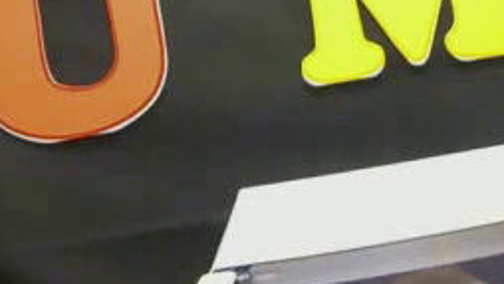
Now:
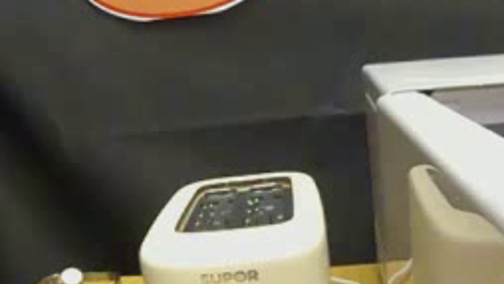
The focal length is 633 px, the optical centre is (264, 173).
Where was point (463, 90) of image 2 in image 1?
[285, 261]
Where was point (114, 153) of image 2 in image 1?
[35, 265]
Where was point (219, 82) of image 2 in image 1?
[121, 194]
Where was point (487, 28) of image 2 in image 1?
[371, 125]
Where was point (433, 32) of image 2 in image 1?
[320, 134]
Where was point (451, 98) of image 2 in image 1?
[270, 272]
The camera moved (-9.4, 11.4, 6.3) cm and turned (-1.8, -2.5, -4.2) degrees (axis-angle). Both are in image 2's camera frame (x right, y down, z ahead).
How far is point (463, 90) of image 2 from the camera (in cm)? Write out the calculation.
In image 1: (285, 261)
Lens distortion: too large to triangulate
Depth ~ 35.9 cm
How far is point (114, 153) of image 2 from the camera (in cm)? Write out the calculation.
In image 1: (35, 265)
Lens distortion: too large to triangulate
Depth ~ 74.2 cm
